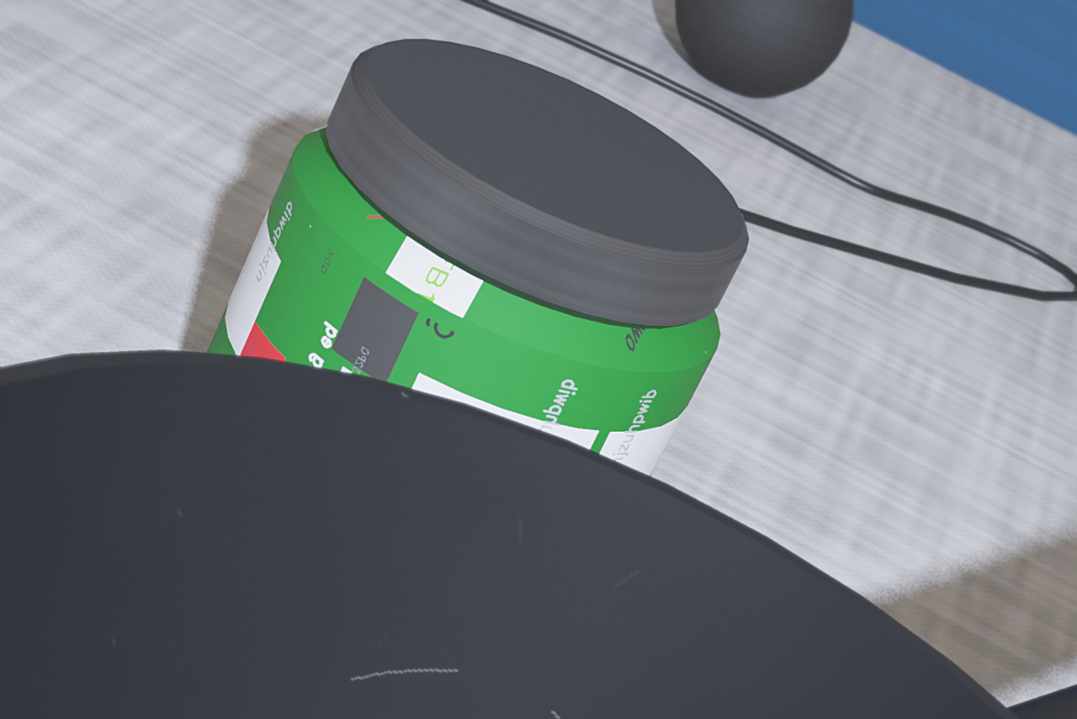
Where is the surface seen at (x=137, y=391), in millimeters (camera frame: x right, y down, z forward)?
(-49, 4, 335)

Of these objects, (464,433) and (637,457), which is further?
(637,457)

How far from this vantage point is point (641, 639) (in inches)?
14.62

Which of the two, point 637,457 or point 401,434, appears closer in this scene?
point 401,434

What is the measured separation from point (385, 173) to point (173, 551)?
0.104 meters

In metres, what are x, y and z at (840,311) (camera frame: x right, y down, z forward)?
(0.082, -0.013, 0.747)

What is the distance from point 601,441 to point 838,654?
0.320 ft

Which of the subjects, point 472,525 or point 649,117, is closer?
point 472,525

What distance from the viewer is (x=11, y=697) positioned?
35.2cm

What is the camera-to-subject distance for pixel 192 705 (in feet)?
1.214

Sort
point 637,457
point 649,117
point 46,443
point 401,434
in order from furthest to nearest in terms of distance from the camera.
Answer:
point 649,117 > point 637,457 > point 401,434 > point 46,443

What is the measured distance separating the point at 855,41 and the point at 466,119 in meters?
0.568

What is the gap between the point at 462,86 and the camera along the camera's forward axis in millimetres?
468

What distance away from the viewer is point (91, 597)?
0.351 m

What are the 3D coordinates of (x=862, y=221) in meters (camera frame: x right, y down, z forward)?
(0.097, -0.041, 0.823)

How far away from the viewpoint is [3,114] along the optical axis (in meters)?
0.624

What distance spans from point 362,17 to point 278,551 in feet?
1.462

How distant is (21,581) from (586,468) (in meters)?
0.075

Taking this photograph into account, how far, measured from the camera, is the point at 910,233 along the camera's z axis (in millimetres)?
833

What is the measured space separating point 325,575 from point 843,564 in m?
0.258

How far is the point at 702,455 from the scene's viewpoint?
624mm

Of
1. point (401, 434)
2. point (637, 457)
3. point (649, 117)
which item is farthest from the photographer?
point (649, 117)

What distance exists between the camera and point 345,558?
0.366 m
